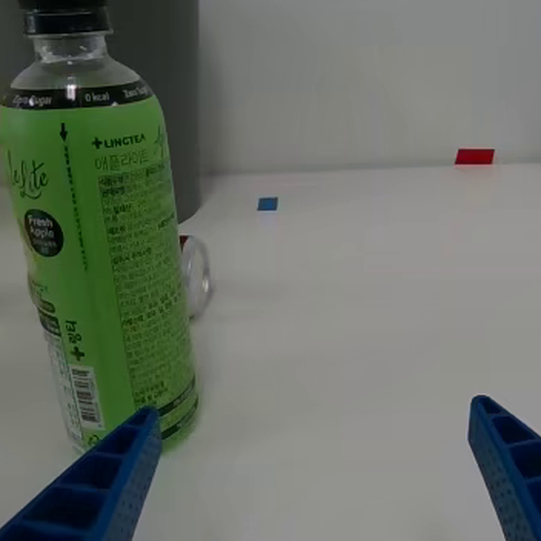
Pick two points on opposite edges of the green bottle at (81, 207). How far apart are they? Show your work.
Real size ≈ 6.1 cm
Endpoints: (17, 221), (174, 188)
Size in pixels = √((174 − 17)² + (221 − 188)²) = 160 px
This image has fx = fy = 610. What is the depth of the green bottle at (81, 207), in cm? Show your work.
Depth = focal length × real size ÷ size in pixels = 610 × 6.1 ÷ 160 = 23.3 cm
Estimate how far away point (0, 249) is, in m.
0.505
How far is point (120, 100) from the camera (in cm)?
21.9
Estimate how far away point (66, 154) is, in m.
0.213
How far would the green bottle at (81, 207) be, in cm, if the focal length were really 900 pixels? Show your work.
Depth = focal length × real size ÷ size in pixels = 900 × 6.1 ÷ 160 = 34.3 cm
